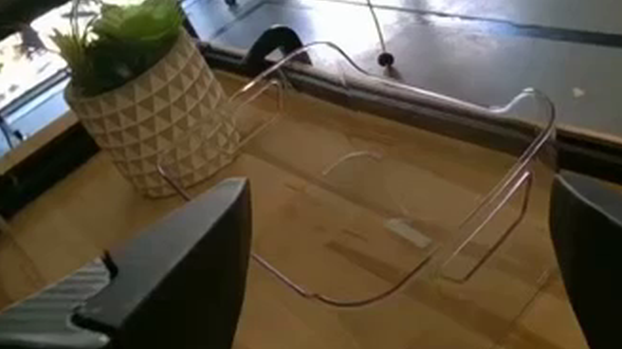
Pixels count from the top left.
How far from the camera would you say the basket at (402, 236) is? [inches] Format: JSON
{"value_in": 17.7}
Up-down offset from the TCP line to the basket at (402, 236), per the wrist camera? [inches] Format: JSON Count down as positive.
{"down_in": 7.8}
